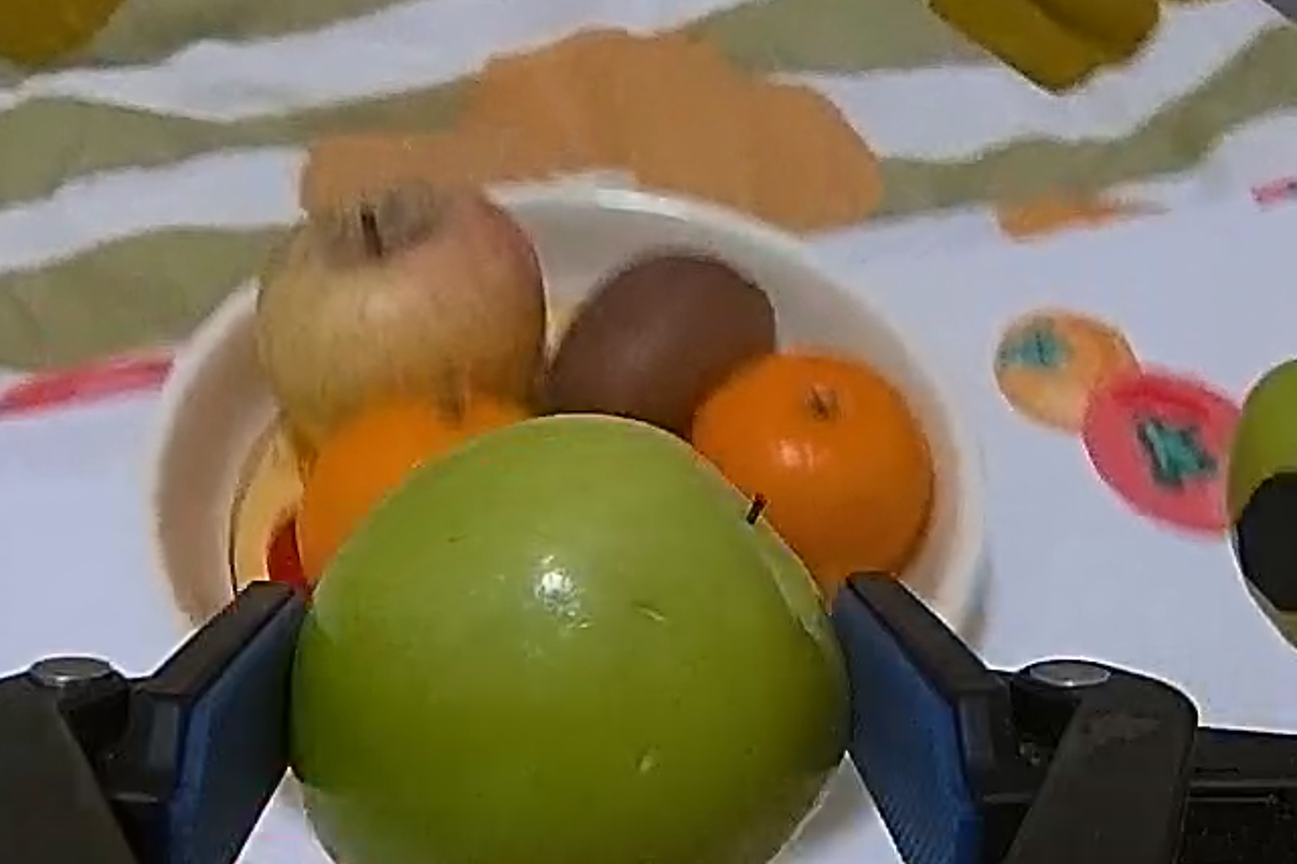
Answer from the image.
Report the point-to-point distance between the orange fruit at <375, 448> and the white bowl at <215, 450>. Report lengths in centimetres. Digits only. 8.8
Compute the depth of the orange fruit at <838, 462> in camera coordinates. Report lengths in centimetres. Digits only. 33.1
